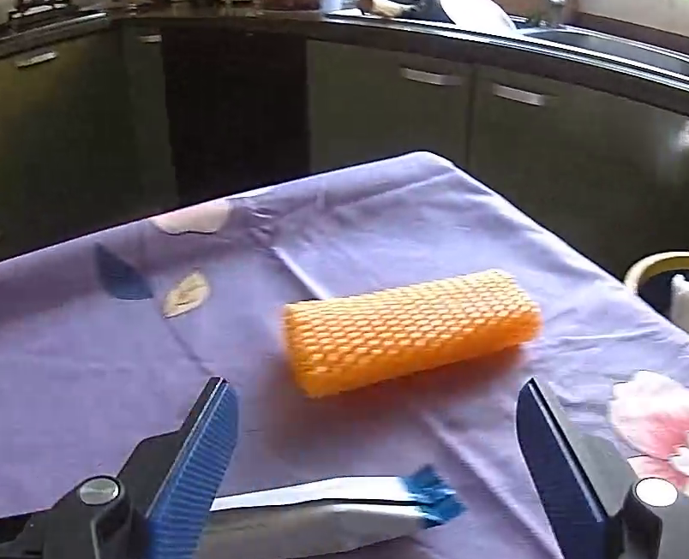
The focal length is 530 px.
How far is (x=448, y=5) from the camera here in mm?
969

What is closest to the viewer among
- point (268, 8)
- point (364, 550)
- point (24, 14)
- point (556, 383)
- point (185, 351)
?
point (364, 550)

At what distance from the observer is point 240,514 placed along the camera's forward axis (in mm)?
184

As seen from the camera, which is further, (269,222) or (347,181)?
(347,181)

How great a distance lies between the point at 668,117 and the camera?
0.639 meters

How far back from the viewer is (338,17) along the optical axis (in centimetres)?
101.5

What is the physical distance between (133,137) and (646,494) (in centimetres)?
189.8

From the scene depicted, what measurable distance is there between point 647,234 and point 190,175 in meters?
1.288

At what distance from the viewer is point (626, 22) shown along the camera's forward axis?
103.7 centimetres

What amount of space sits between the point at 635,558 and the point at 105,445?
9.54 inches

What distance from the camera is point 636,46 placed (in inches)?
37.25

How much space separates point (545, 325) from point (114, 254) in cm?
29.5

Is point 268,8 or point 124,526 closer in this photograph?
point 124,526

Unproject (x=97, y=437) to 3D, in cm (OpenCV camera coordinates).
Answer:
(-12.7, 8.1, 24.0)

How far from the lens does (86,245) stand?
34.5 centimetres

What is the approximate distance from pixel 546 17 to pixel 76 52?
138.4cm

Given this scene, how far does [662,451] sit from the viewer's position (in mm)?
225

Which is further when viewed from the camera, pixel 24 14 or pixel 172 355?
pixel 24 14

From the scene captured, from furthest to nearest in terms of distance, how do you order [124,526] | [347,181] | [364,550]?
[347,181], [364,550], [124,526]

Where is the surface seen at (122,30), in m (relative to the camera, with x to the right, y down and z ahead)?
(-0.737, -0.803, 1.479)

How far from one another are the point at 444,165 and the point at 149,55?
1.326 m

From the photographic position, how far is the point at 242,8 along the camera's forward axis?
48.55 inches

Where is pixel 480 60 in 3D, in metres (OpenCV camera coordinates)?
(0.224, -0.366, 0.806)
